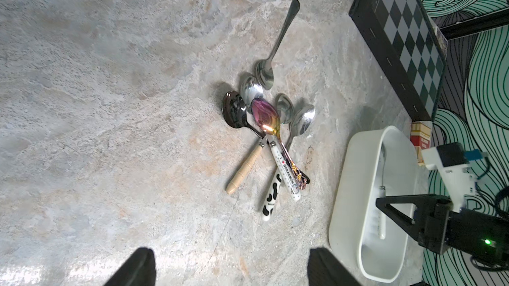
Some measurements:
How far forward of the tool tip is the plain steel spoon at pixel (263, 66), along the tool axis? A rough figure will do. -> About 26 cm
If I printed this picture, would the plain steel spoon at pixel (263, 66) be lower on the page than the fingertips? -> No
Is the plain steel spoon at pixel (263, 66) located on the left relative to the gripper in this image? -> No
